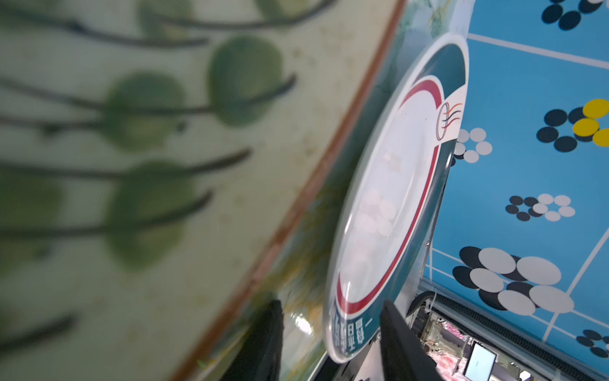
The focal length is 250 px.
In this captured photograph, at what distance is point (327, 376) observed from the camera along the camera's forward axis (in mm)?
169

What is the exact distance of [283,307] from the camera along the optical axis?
104 mm

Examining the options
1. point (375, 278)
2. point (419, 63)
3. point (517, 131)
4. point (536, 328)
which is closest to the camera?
point (419, 63)

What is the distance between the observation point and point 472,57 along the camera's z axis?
0.784 feet

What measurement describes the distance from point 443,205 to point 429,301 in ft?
0.652

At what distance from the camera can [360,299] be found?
16.1cm

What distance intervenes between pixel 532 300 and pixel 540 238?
0.115 meters

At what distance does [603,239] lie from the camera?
0.805 ft

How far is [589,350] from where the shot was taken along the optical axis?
0.325 metres

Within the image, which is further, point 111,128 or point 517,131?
point 517,131

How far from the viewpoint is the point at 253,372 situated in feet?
0.221

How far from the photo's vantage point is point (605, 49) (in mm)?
173

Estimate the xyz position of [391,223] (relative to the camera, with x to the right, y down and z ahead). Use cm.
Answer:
(6.5, 2.2, 17.6)

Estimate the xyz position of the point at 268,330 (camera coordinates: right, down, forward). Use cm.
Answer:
(-1.0, 4.0, 8.1)

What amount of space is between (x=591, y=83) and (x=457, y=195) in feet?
0.595

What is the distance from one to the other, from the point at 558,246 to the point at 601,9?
0.248m

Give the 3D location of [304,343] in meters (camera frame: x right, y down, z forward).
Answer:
(0.001, 0.073, 0.133)

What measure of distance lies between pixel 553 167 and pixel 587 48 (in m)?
0.114

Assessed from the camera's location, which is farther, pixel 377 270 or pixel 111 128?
pixel 377 270

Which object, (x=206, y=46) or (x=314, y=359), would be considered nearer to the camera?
(x=206, y=46)

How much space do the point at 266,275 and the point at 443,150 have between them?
17.8cm

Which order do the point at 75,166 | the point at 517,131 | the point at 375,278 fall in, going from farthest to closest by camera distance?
1. the point at 517,131
2. the point at 375,278
3. the point at 75,166

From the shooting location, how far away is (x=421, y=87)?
0.118m
